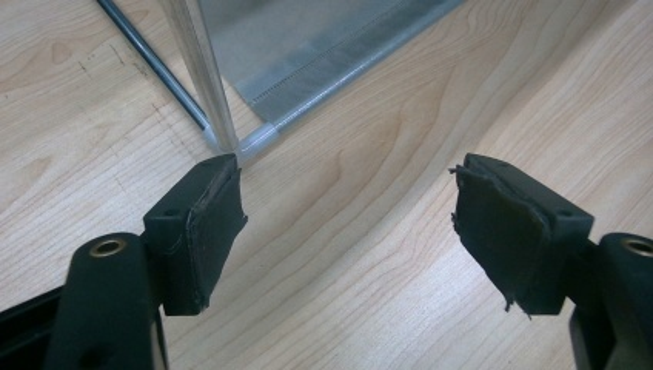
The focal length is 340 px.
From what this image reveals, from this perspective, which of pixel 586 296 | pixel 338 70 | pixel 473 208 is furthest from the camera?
pixel 338 70

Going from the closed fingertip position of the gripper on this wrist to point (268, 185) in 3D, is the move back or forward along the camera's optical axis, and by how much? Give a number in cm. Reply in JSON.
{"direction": "forward", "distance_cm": 8.6}

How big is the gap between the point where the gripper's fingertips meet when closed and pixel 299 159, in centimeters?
9.6

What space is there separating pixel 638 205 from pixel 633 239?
0.212 metres

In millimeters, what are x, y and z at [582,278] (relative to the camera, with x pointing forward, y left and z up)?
(69, -53, -19)

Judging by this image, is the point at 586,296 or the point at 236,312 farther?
the point at 236,312

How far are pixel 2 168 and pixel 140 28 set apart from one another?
4.42 inches

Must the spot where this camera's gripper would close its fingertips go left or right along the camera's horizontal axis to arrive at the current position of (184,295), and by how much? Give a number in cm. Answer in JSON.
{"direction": "left", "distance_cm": 3.7}

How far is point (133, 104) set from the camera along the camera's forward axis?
7.78 inches

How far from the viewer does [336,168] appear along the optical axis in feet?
0.663

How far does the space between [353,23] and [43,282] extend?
9.35 inches

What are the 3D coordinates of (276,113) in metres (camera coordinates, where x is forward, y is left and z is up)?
(0.204, 0.031, 0.044)

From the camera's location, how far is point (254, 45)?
21.9cm

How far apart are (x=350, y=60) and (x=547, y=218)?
0.180m

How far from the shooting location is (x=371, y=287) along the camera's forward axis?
7.26 inches

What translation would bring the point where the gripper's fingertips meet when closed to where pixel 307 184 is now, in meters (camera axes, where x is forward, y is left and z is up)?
(0.089, 0.016, -0.004)

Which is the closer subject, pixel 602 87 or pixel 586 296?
pixel 586 296

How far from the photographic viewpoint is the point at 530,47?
0.250 metres

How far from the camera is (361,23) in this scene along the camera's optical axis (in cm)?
23.5

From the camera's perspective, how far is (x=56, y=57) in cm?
20.0

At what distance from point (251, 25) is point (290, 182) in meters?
0.113

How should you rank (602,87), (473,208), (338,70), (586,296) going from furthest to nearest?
(602,87) > (338,70) > (473,208) > (586,296)

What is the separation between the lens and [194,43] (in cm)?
9.6

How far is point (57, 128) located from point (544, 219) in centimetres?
23.4

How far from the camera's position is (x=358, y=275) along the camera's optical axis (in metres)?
0.185

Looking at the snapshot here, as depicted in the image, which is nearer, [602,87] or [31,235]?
[31,235]

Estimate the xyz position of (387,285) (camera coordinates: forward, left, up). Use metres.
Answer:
(0.186, -0.034, -0.056)
